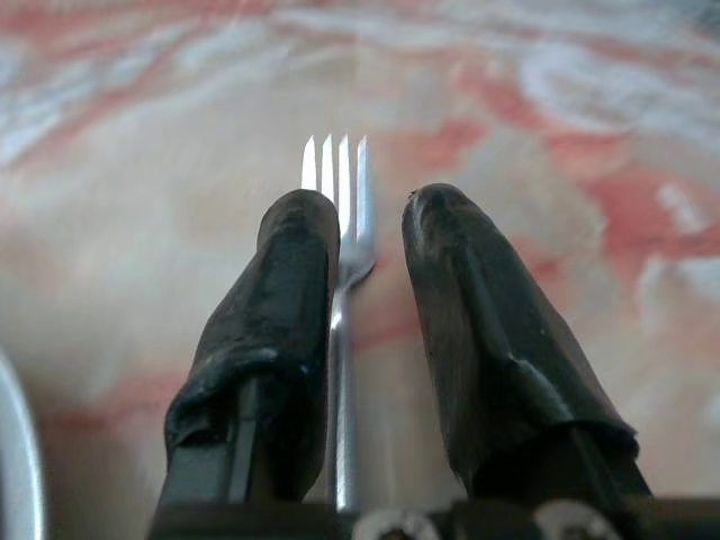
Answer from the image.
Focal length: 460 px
Looking through the camera, the spot at pixel (196, 235) is about 151 mm away.
Out of the spot at pixel (137, 363) and the spot at pixel (28, 64), closest to the camera is the spot at pixel (137, 363).
The depth of the spot at pixel (51, 208) is 160 mm.
The distance between the lens and the spot at pixel (672, 226) is 158 mm.
The camera is separated from the spot at pixel (370, 111) by 204 mm.
In this image, the depth of the spot at pixel (593, 152) is roughly 188 mm.
